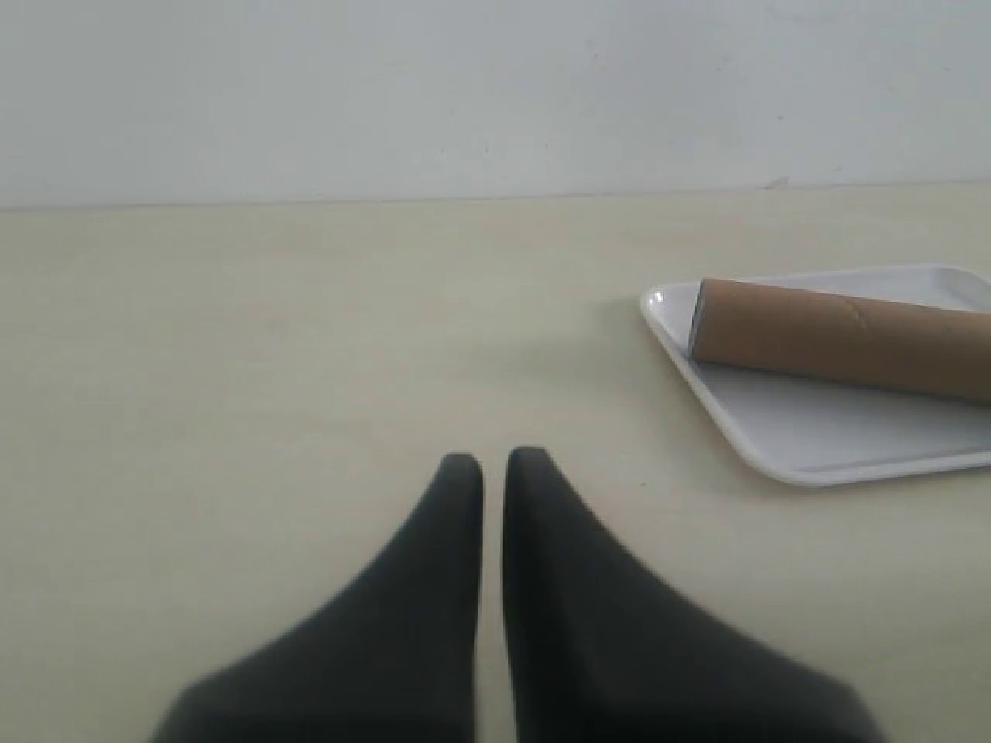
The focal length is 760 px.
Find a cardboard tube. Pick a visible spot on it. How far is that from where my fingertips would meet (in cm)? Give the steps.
Where the fingertips would meet: at (503, 540), depth ≈ 12.0 cm
Cardboard tube: at (900, 347), depth ≈ 41.4 cm
Forward = object depth - fingertip depth = 41.4 - 12.0 = 29.4 cm
Right of the fingertips ≈ 21.8 cm
Down from the fingertips ≈ -2.6 cm
Straight-line distance = √(forward² + right² + down²) = √(29.4² + 21.8² + (-2.6)²) = 36.7 cm
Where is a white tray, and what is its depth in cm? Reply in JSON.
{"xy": [807, 432], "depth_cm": 40.7}
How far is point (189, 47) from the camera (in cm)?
58.8
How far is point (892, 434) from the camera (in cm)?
40.7
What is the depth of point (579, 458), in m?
0.389
